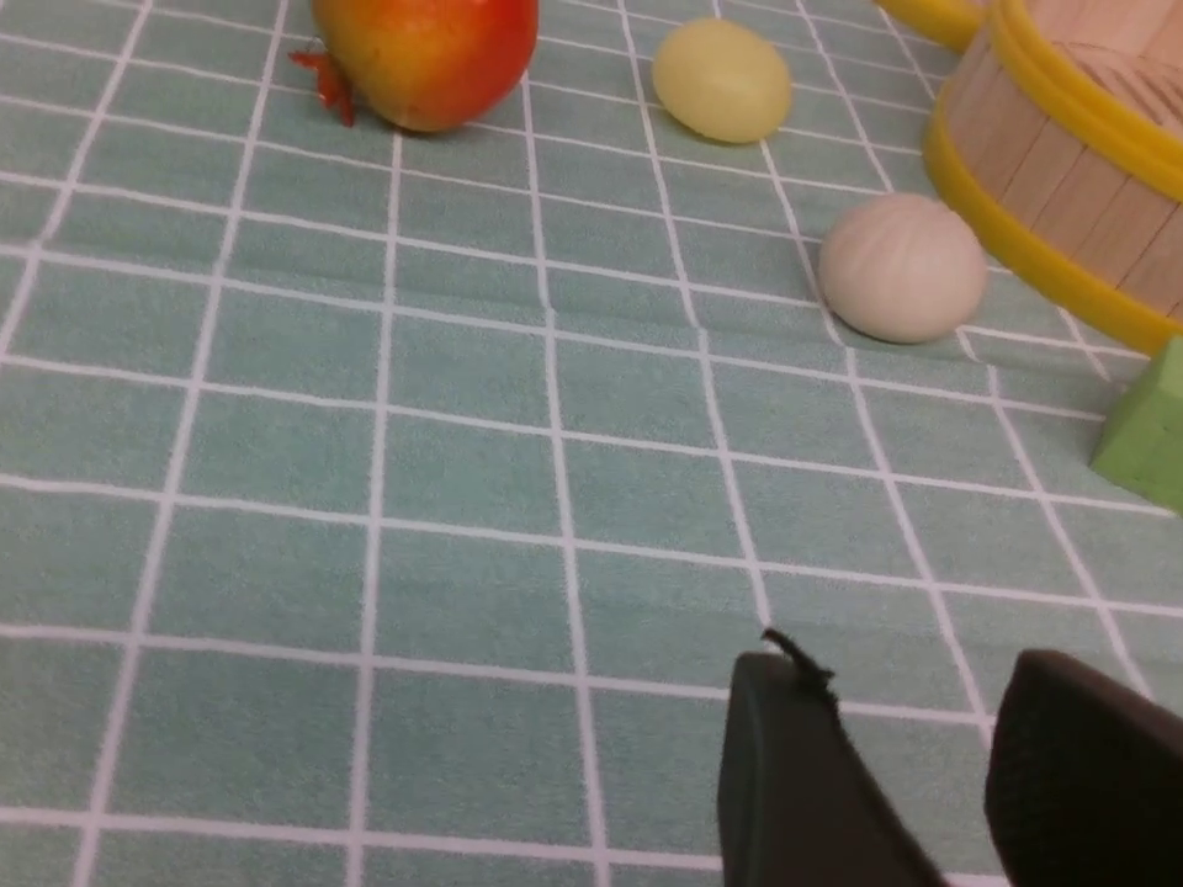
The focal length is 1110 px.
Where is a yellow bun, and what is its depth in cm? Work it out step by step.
Position in the image: (722, 78)
Endpoints: (659, 49), (786, 113)
Span in pixels = sqrt((786 - 659)^2 + (113 - 49)^2) = 142 px
Physical span: about 5.6 cm
Distance from the camera = focal length * physical span / span in pixels = 1110 * 5.6 / 142 = 43.8 cm
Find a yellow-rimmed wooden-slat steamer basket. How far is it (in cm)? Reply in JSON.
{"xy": [1089, 143], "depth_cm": 38.8}
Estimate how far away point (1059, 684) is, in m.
0.107
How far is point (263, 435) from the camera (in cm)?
28.4
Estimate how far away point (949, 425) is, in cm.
34.6
